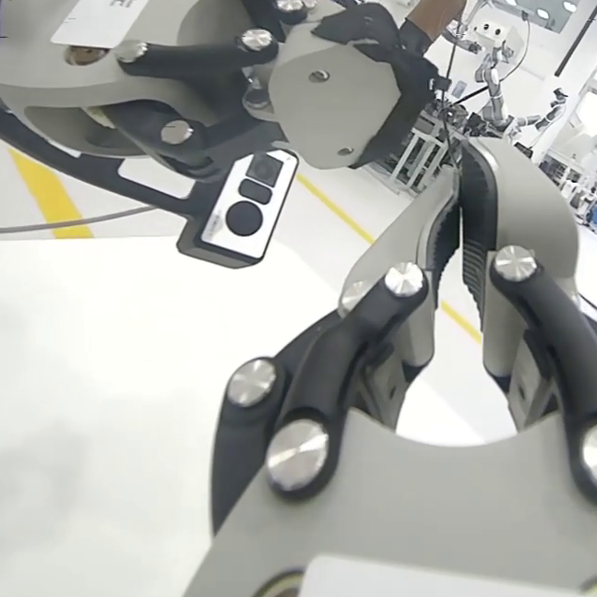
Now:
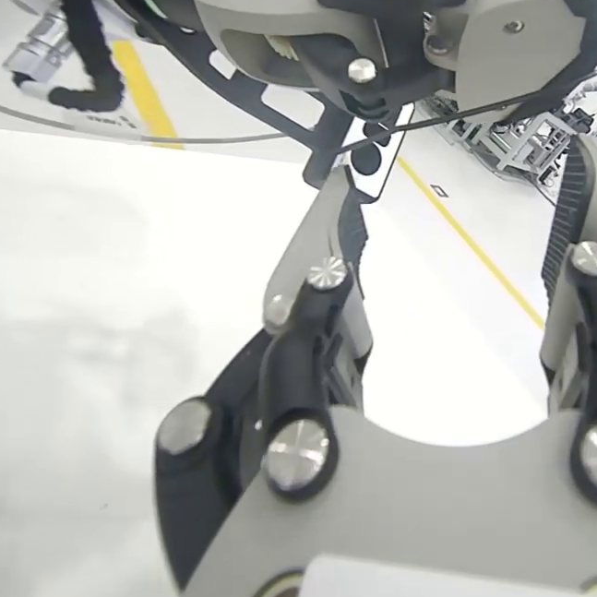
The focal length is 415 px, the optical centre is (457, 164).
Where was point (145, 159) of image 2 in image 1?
[20, 257]
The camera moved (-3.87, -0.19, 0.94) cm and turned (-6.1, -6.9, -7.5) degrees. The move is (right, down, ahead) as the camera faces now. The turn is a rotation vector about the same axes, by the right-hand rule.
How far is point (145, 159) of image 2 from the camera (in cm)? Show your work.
Same point in image 1: (20, 257)
Lens distortion: small
Corrected for the turn = (20, 257) rotated by (6.1, 6.9, 7.5) degrees = (113, 156)
Disparity in x = 113 - 145 = -32 px
Pixels from centre = 113 - 457 = -344 px
Depth = (focal length * move right - pixels from centre * move ahead) / disparity = (415 * (-3.87) - (-344) * 0.94) / (-32) = (-1606.05 - (-323.36)) / (-32) = -1282.69 / (-32) = 40.1 cm
